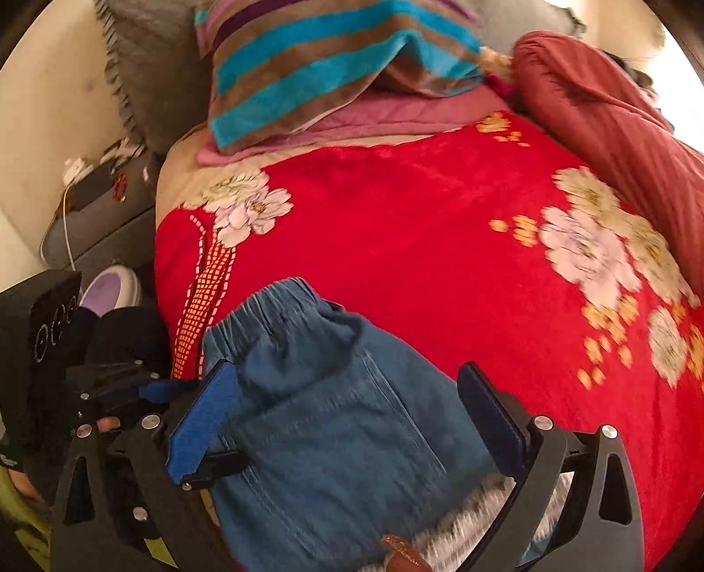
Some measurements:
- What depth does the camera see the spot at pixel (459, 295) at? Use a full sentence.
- In camera coordinates, the spot at pixel (459, 295) has a depth of 22 cm.
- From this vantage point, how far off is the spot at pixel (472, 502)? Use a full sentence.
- Seen from the camera, the spot at pixel (472, 502) lies at a depth of 12 cm.
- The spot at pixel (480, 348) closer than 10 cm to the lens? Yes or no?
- no
